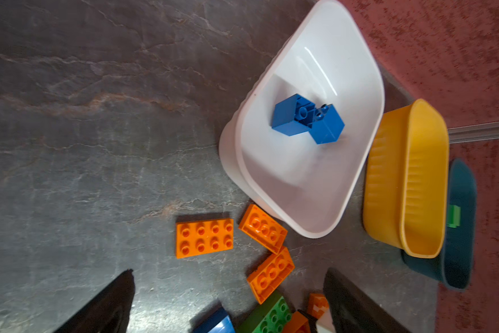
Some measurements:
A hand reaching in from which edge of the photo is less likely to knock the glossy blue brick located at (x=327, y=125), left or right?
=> Left.
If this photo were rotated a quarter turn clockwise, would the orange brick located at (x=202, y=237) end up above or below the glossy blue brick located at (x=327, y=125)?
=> Above.
